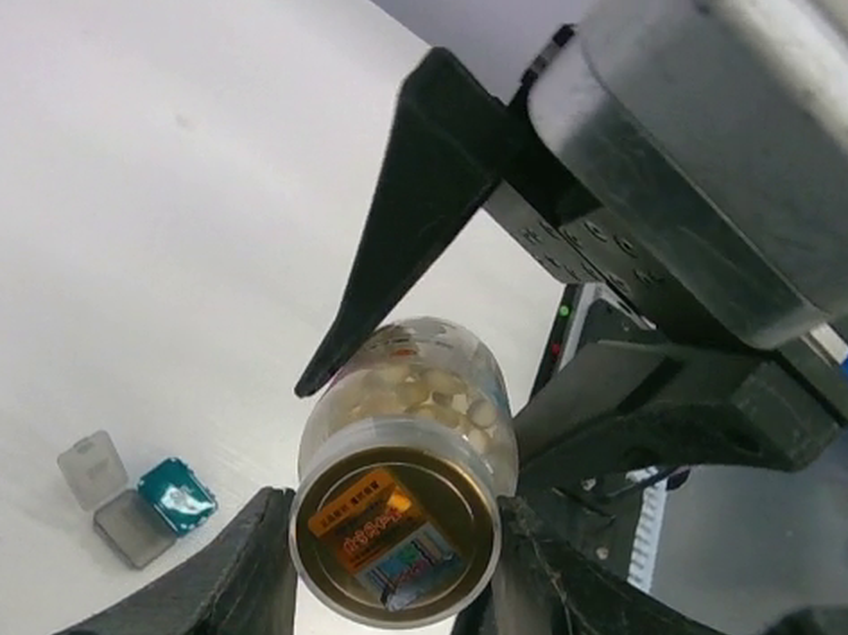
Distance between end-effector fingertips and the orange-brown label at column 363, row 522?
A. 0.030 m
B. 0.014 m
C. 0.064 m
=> A. 0.030 m
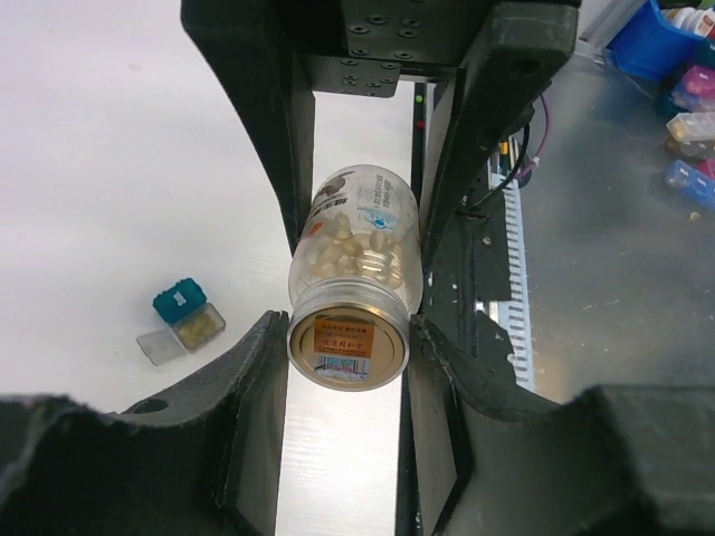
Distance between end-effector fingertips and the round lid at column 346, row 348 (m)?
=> 0.012 m
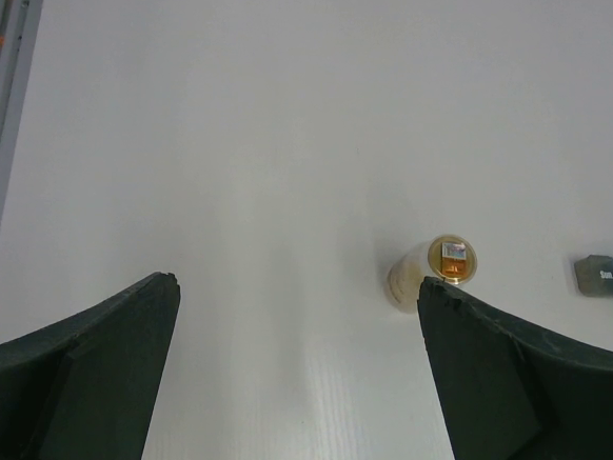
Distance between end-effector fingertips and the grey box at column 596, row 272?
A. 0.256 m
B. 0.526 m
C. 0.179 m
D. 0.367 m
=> D. 0.367 m
